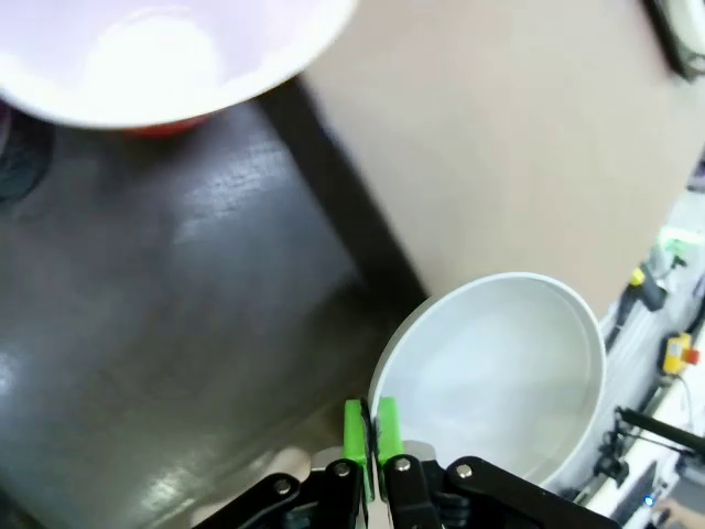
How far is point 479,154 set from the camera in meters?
0.249

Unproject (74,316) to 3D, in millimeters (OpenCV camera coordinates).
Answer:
(-113, 18, 140)

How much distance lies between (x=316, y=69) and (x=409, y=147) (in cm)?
6.9

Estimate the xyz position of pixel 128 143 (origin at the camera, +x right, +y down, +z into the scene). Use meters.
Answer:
(-0.088, -0.053, 0.141)

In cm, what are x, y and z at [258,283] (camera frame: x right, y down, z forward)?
(-3.9, 0.5, 18.0)

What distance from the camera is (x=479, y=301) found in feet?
0.501

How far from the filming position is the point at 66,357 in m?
0.141

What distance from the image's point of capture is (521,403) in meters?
0.167

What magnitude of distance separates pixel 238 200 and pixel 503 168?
0.627ft

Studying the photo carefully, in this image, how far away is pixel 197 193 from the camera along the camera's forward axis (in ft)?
0.521

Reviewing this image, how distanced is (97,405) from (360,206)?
0.163 metres

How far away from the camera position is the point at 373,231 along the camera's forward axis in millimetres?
213

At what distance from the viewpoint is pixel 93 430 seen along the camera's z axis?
0.495 feet

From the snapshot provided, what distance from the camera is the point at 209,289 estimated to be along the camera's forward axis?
168 mm

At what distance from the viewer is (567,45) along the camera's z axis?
0.297 meters

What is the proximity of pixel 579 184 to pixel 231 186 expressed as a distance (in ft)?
1.045

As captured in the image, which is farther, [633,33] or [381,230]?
[633,33]

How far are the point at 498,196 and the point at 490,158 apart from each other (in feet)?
0.092

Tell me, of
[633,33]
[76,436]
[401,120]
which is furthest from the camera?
[633,33]

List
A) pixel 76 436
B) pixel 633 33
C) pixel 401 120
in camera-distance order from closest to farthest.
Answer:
pixel 76 436 < pixel 401 120 < pixel 633 33

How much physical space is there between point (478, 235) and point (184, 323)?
0.629 ft

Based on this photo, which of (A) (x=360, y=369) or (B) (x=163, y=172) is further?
(A) (x=360, y=369)
